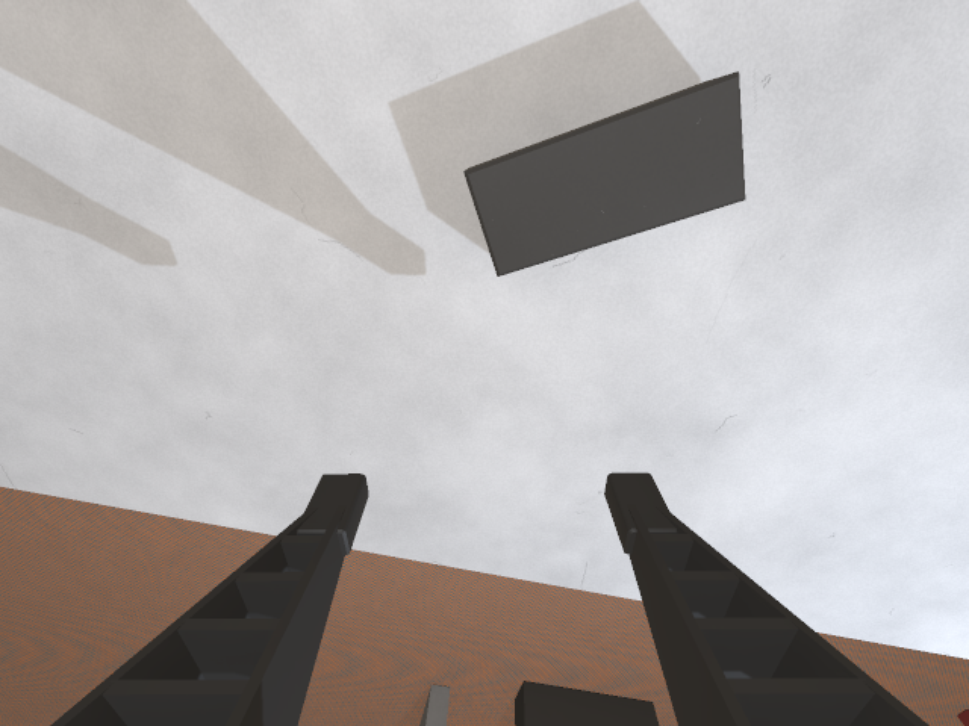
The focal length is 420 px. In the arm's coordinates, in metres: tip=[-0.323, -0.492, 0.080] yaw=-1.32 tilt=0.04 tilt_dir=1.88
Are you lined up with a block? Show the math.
Block: at (613, 177)
Spot straight below the gripper: (492, 375)
Offset right in the image ≈ 0.027 m
Offset up in the image ≈ 0.061 m
Image right, in the arm's axes = (cos(yaw), sin(yaw)) = (cos(-1.32), sin(-1.32)) = (0.248, -0.969)
Image up, in the arm's axes = (-sin(yaw), cos(yaw)) = (0.969, 0.248)
Move = offset right × image right + offset up × image up = 0.027 × (0.248, -0.969) + 0.061 × (0.969, 0.248) = (0.066, -0.011) m
Goal = tip + move = (-0.323, -0.492) + (0.066, -0.011) = (-0.257, -0.503) m
Length of the move = √(0.066² + (-0.011)²) = 0.067 m
Lined up (within 0.02 m)? 0.067 ≥ 0.02, so no
